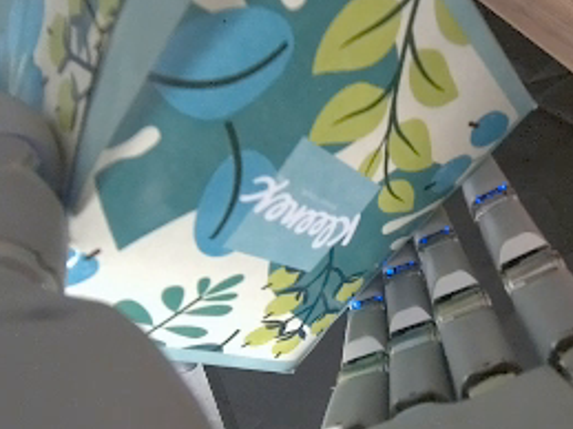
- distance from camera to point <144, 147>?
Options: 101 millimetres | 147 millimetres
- 101 millimetres
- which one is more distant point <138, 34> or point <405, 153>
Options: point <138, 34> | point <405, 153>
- point <405, 153>
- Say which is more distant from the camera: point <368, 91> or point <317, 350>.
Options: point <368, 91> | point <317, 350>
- point <317, 350>
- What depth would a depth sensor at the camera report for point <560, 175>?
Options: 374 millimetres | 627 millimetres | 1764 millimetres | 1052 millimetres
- 627 millimetres
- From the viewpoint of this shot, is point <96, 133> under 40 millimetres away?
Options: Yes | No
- No
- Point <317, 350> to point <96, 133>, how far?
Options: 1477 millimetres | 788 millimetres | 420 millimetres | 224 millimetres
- 788 millimetres
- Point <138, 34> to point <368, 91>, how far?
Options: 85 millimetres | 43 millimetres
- 43 millimetres
